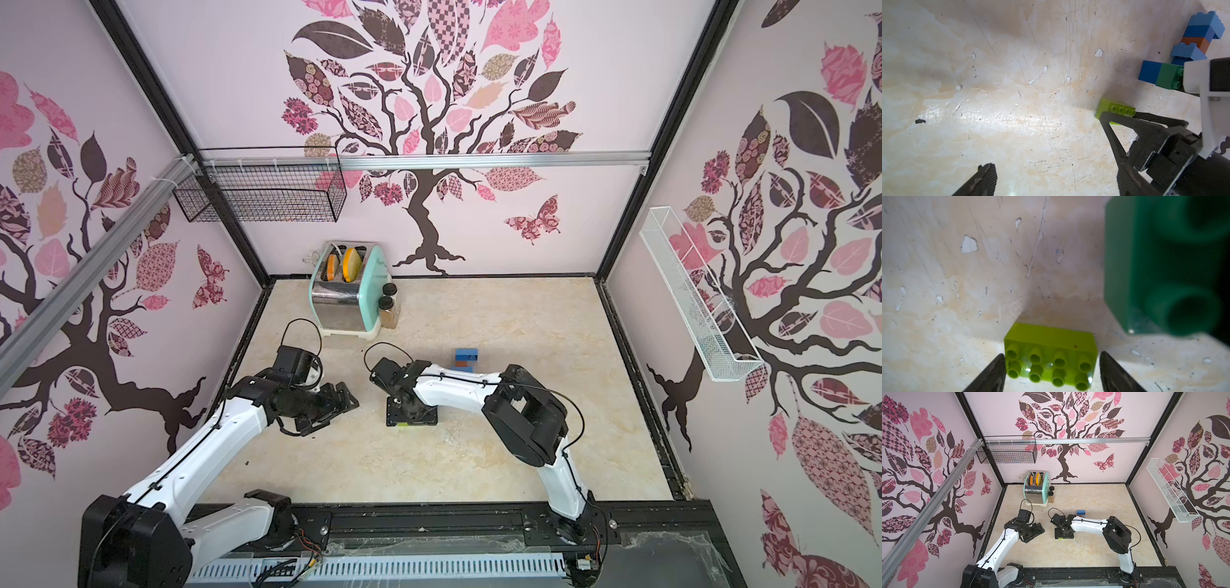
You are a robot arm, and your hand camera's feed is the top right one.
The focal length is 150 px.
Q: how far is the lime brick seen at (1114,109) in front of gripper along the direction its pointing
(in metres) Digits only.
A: 0.119
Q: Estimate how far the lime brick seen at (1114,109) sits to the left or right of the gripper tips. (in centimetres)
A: right: 9.0
